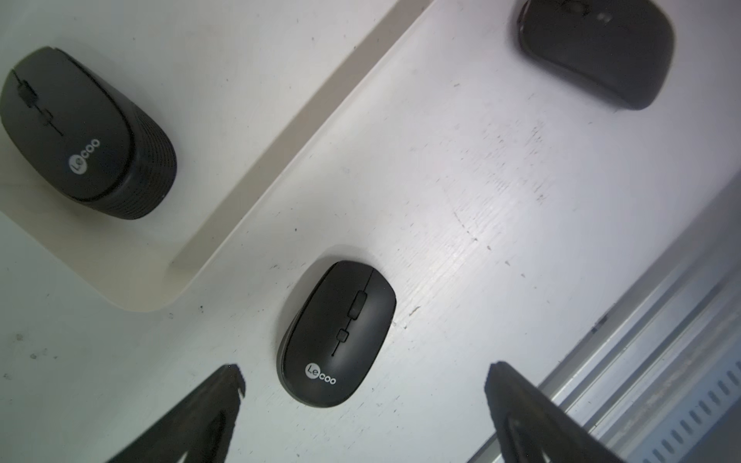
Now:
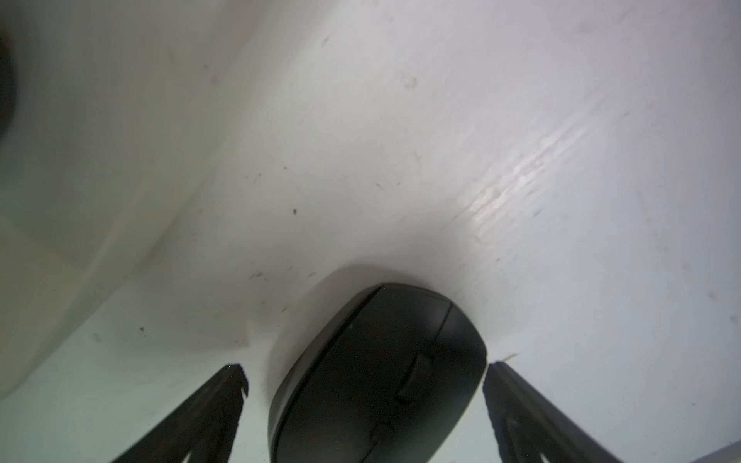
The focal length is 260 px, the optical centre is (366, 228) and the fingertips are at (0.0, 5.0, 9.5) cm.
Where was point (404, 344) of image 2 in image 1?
[351, 288]
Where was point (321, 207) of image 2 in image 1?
[308, 227]
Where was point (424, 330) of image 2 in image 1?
[360, 280]
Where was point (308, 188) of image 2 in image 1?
[302, 218]
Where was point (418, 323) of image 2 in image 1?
[357, 277]
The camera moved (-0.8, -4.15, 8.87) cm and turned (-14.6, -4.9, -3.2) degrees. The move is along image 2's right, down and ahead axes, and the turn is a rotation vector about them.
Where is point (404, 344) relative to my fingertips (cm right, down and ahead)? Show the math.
In image 1: (351, 288)
Lens distortion: small
Without the rotation = (351, 288) rotated by (14.6, 4.9, 3.2) degrees = (372, 220)
Disparity in y = 220 - 344 = -124 px
Pixels from centre = 220 - 228 = -8 px
Depth = (focal length · move down - pixels from centre · move ahead) / disparity = (260 · (-4.15) - (-8) · 8.87) / (-124) = (-1079 - (-70.96)) / (-124) = -1008.04 / (-124) = 8.1 cm
Right of the camera ≈ 1.2 cm
Down from the camera ≈ 3.4 cm
From the fingertips = (right, down, depth) - fingertips = (1.2, 3.4, 8.1) - (0.0, 5.0, 9.5) = (1.2, -1.6, -1.4) cm
If I closed now, would that point be between the fingertips? no
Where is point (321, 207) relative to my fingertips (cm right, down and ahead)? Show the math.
In image 1: (308, 227)
Lens distortion: small
Without the rotation = (308, 227) rotated by (14.6, 4.9, 3.2) degrees = (331, 157)
Disparity in y = 157 - 207 = -50 px
Pixels from centre = 157 - 228 = -71 px
Depth = (focal length · move down - pixels from centre · move ahead) / disparity = (260 · (-4.15) - (-71) · 8.87) / (-50) = (-1079 - (-629.77)) / (-50) = -449.23 / (-50) = 9.0 cm
Right of the camera = (x - centre x) · depth / focal length = (321 - 366) · 9.0 / 260 = -1.6 cm
Down from the camera = (y - centre y) · depth / focal length = (207 - 228) · 9.0 / 260 = -0.7 cm
From the fingertips = (right, down, depth) - fingertips = (-1.6, -0.7, 9.0) - (0.0, 5.0, 9.5) = (-1.6, -5.7, -0.5) cm
If I closed now, would that point be between the fingertips? no
